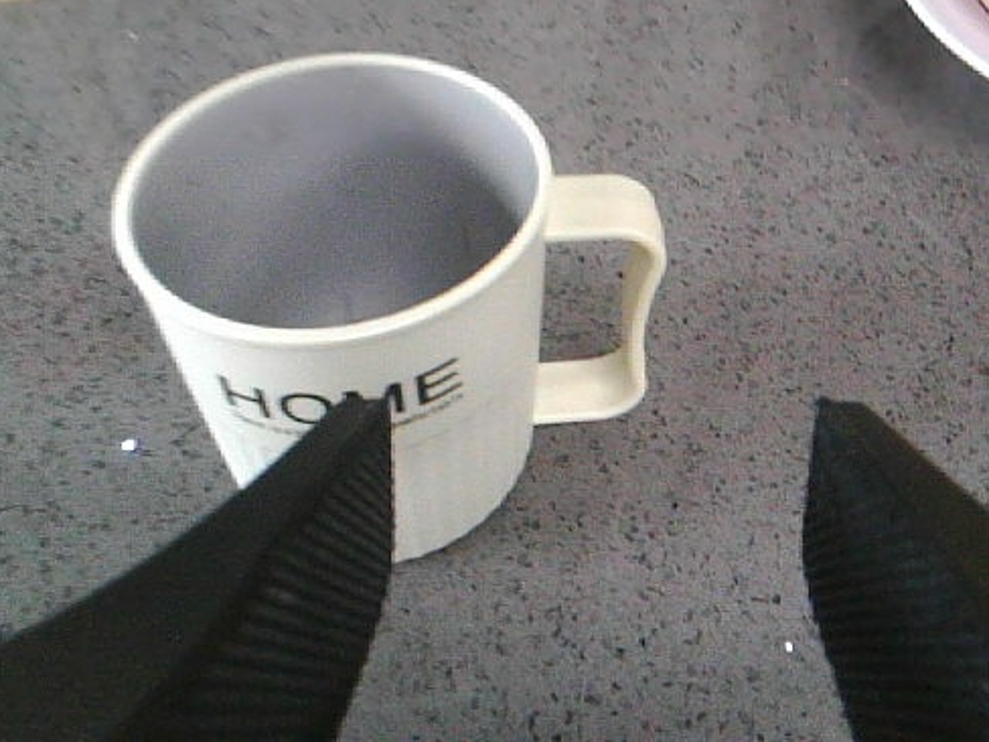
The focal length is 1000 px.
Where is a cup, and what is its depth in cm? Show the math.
Location: (333, 226)
Edges: (297, 59), (516, 477)
Size in pixels = √((516 - 297)² + (477 - 59)²) = 472 px
Actual size ≈ 11.4 cm
Distance from the camera = focal length × actual size / size in pixels = 1000 × 11.4 / 472 = 24.2 cm
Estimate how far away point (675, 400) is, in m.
0.282
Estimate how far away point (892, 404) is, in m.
0.282
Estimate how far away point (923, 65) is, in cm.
39.0
